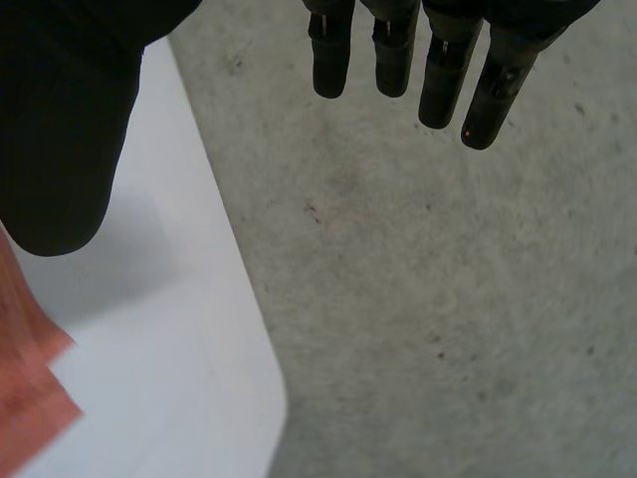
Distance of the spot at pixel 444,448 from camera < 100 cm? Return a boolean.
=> True
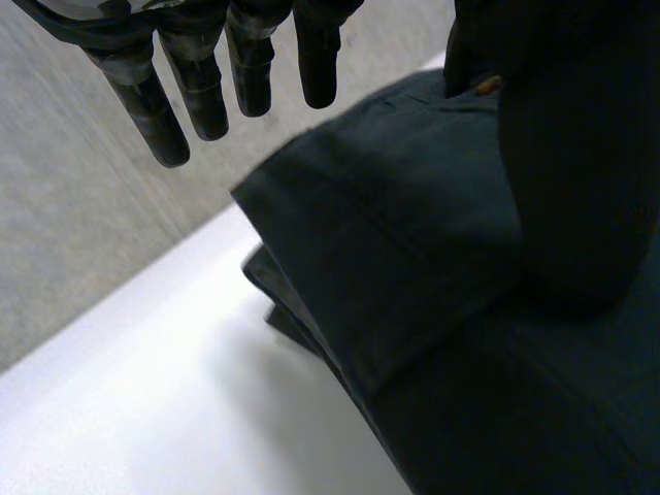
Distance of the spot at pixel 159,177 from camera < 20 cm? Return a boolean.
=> False
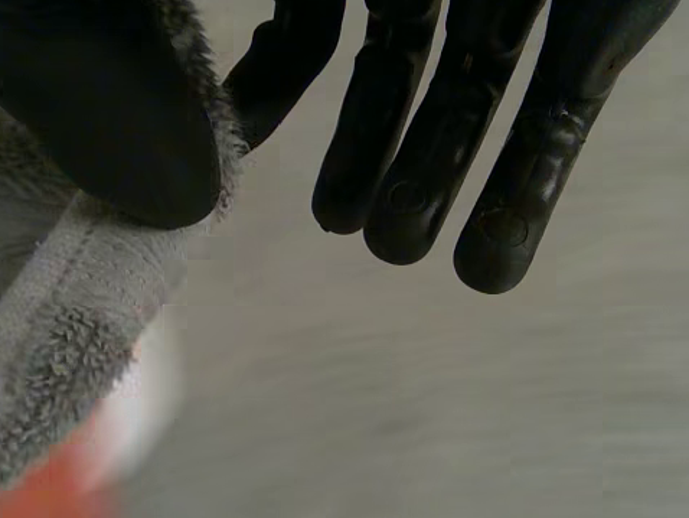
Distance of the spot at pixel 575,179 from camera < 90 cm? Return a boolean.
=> True
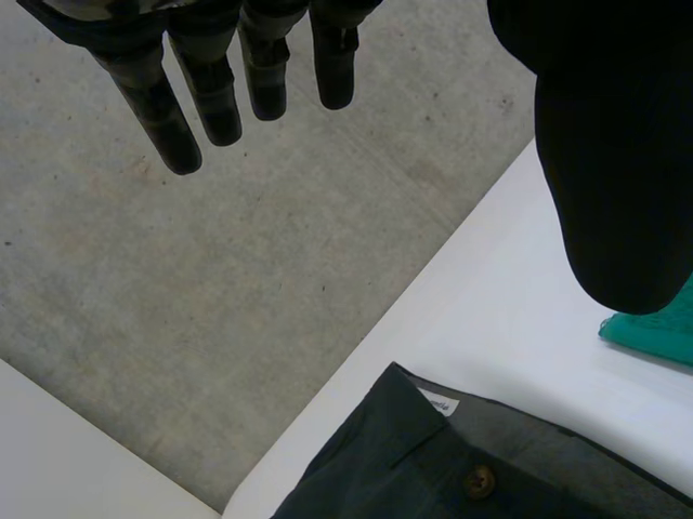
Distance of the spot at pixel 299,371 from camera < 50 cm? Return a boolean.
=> False
